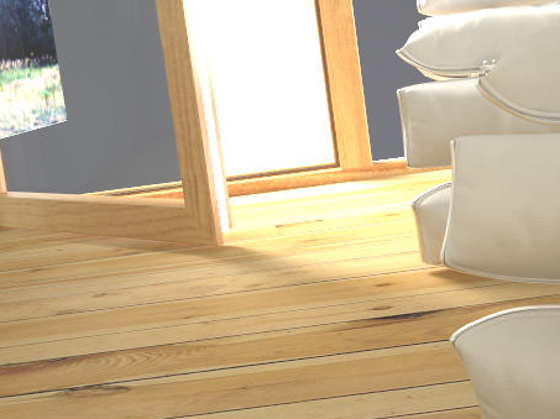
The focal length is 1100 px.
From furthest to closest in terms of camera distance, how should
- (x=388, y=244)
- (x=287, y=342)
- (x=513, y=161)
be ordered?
(x=388, y=244)
(x=287, y=342)
(x=513, y=161)

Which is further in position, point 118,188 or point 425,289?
point 118,188

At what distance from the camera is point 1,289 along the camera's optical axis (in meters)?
2.06

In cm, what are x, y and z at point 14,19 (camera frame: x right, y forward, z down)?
(-60, 249, -43)

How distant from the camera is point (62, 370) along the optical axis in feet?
4.93

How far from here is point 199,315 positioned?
168 cm

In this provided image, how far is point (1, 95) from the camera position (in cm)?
260

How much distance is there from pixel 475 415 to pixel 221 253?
102 cm

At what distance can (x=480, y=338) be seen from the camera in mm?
984

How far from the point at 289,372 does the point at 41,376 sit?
356 mm

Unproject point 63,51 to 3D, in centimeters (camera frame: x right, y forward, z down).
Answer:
(-47, 237, -34)

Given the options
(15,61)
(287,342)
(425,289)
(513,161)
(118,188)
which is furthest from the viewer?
(15,61)

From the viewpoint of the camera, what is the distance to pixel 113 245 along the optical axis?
2.35m

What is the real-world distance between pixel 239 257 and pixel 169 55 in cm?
41

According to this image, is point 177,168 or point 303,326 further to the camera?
point 177,168

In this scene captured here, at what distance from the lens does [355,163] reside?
9.03 feet

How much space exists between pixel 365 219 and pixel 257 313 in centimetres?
65

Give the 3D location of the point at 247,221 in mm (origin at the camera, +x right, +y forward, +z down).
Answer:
(-70, 2399, 26)

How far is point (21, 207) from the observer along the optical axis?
8.58 feet

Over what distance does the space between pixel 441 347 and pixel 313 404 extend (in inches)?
8.4

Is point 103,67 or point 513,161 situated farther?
point 103,67

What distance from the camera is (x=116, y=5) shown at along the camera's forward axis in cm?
220

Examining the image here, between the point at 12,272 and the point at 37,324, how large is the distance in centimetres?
46
